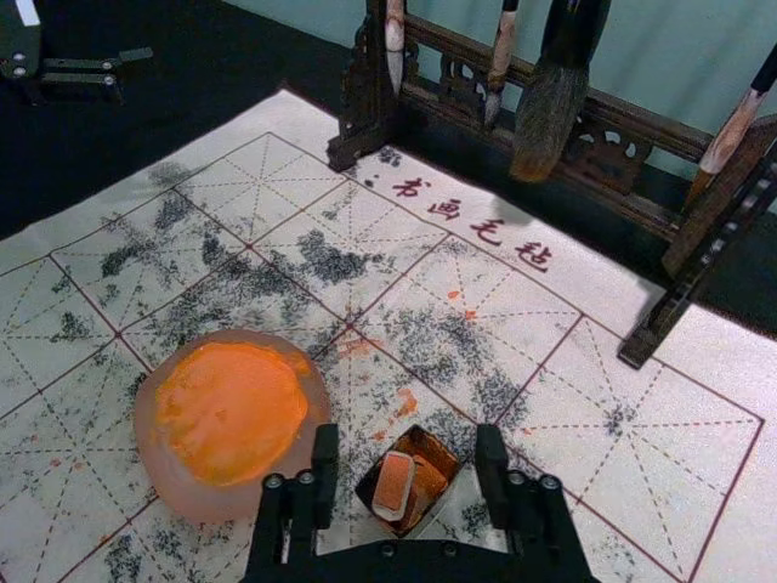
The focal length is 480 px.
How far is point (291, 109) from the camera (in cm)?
43.5
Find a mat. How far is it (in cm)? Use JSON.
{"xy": [631, 467], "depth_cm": 22.9}
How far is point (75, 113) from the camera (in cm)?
44.1
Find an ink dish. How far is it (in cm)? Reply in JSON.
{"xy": [159, 451], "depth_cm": 22.7}
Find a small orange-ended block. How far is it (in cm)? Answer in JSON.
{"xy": [395, 487], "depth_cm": 16.4}
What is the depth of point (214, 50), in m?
0.516
